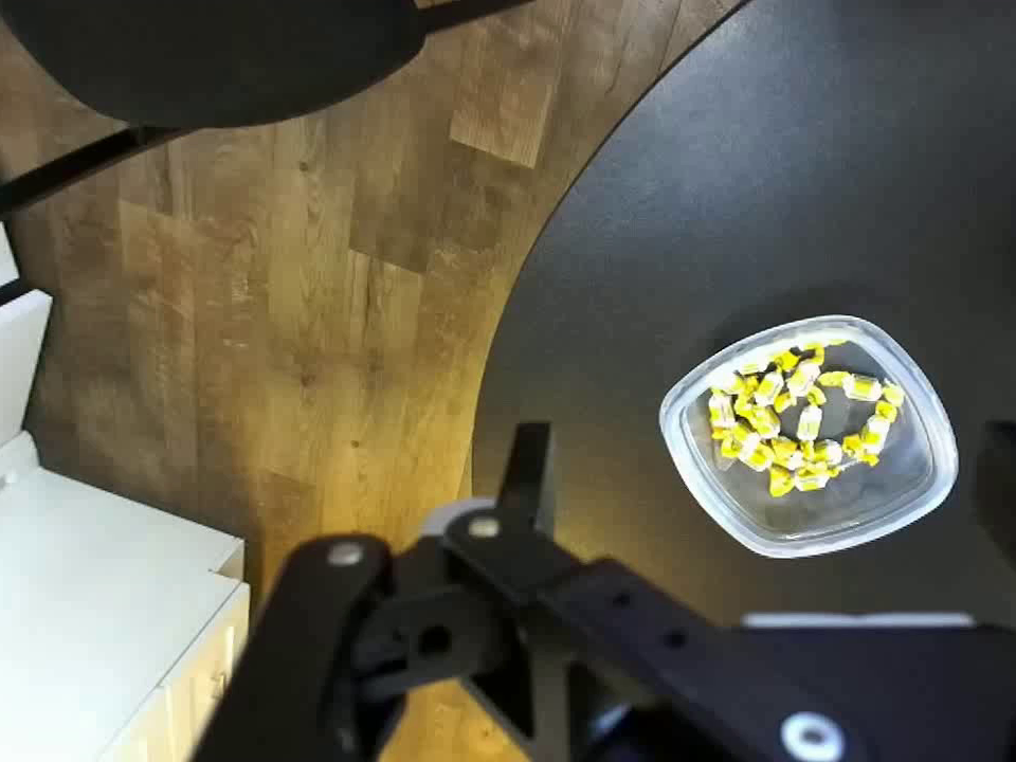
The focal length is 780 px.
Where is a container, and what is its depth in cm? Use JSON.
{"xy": [872, 501], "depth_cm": 56.7}
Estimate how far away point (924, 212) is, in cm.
47.1
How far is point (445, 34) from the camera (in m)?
1.156
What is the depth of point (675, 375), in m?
0.557
